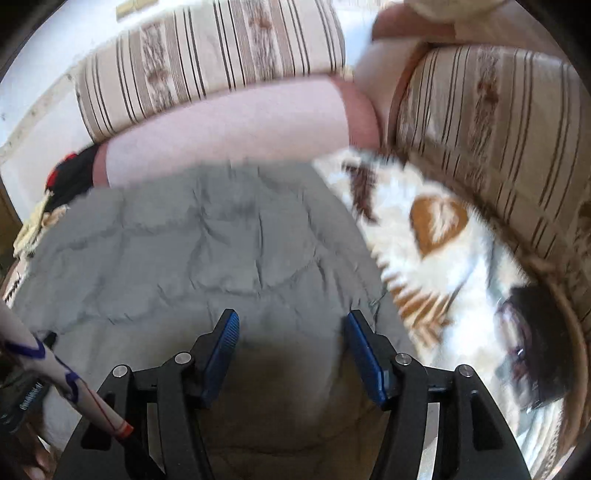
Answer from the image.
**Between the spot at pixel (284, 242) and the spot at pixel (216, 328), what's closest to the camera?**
the spot at pixel (216, 328)

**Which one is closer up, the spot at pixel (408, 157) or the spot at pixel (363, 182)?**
the spot at pixel (363, 182)

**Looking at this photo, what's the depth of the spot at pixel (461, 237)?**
260mm

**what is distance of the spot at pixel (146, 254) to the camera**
148mm

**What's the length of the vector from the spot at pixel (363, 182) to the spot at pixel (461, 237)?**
196mm

